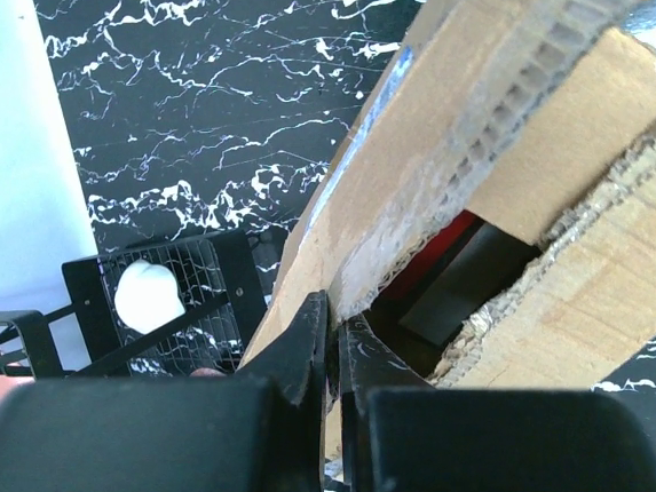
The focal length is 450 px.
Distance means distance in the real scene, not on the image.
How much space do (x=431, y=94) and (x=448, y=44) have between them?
16 millimetres

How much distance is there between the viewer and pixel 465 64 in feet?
0.38

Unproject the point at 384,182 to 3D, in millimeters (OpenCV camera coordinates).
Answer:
(16, -18, 130)

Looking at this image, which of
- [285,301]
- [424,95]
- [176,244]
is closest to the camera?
[424,95]

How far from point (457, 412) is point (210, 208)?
50.9 centimetres

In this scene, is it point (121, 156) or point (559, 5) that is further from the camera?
point (121, 156)

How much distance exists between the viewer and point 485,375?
0.625 feet

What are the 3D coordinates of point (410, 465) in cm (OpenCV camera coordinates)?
(0.6, 1.7, 3.3)

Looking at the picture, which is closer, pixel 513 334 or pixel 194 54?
pixel 513 334

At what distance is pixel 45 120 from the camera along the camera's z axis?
61.5 centimetres

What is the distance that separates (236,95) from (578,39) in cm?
41.6

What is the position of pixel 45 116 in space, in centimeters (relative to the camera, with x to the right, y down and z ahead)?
(-38.5, -17.7, 61.5)

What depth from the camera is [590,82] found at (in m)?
0.14

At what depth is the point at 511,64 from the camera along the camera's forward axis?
97 mm

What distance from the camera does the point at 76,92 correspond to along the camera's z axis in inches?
23.06

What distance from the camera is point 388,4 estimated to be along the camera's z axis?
35.7 centimetres

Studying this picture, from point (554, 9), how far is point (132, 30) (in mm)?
532

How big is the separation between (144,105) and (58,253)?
259mm

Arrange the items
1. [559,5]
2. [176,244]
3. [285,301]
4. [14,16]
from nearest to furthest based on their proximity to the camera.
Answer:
[559,5] → [285,301] → [176,244] → [14,16]

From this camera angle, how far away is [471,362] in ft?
0.62

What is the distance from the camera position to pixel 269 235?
0.48 metres

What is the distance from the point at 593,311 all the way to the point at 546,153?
0.07m

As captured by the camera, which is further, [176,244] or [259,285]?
[176,244]
